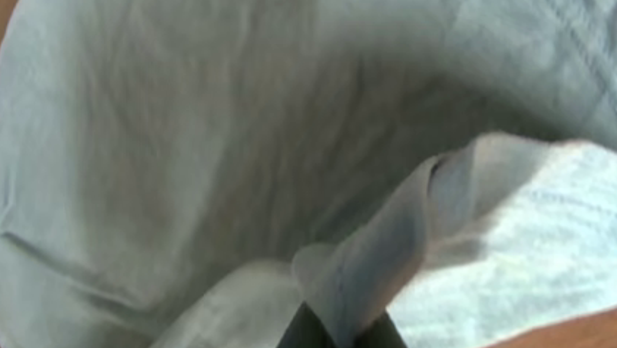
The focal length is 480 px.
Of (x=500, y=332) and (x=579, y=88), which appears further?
(x=500, y=332)

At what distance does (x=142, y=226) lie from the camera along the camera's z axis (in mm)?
331

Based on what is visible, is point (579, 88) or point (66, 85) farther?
point (66, 85)

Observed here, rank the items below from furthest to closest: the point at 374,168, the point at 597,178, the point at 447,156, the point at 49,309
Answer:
the point at 49,309, the point at 374,168, the point at 447,156, the point at 597,178

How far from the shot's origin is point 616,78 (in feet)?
0.48

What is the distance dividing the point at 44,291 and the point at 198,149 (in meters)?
0.27

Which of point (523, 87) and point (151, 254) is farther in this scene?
point (151, 254)

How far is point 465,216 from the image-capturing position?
0.580 ft

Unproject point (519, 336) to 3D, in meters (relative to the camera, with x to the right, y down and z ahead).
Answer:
(0.088, 0.067, 0.196)

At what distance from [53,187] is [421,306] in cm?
30.8

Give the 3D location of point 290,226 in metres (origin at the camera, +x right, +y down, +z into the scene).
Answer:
(-0.008, 0.027, 0.251)

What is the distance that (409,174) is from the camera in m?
0.20

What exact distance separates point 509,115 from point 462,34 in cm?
3.5

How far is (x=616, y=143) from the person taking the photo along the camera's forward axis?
15.3 cm

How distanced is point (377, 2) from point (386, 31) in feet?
0.04

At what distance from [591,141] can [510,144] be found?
0.03 meters

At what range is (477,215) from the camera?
0.17 metres

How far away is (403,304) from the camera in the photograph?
0.21 meters

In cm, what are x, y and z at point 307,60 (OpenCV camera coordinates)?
(0.0, -5.2, 21.5)

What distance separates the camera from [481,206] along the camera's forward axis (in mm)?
173

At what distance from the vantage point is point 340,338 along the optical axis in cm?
7.6

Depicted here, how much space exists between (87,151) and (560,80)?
306 mm

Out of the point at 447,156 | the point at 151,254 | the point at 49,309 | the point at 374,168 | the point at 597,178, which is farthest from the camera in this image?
the point at 49,309
